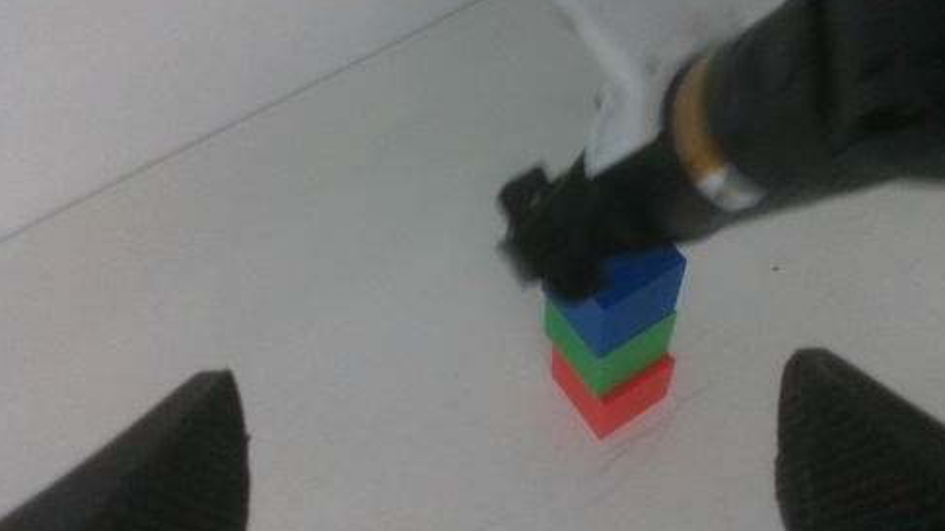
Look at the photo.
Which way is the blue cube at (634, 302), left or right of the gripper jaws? Right
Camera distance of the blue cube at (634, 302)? Around 42.0 centimeters
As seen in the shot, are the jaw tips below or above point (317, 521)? Above
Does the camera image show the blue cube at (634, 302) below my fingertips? No
